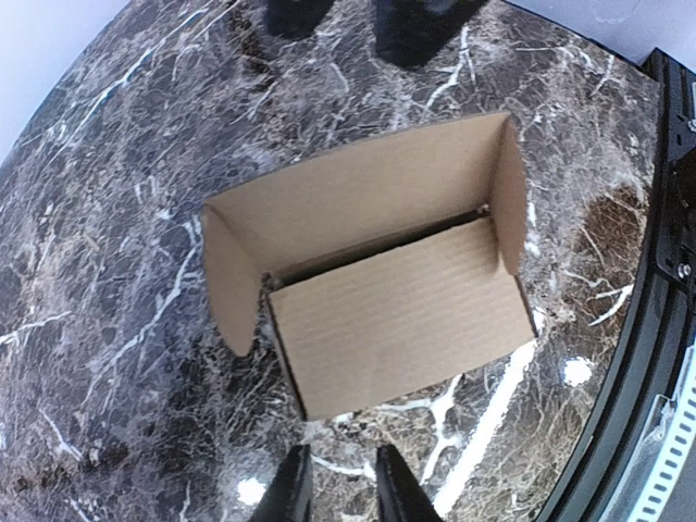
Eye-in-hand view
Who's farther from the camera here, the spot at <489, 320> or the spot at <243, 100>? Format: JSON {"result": "spot at <243, 100>"}
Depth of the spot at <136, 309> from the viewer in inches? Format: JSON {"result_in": 10.9}
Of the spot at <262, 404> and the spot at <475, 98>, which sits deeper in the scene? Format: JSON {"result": "spot at <475, 98>"}
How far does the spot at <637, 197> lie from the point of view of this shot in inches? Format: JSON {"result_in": 10.1}
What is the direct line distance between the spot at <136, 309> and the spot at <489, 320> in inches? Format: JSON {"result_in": 10.4}
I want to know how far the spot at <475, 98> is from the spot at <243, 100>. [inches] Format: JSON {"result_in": 8.3}
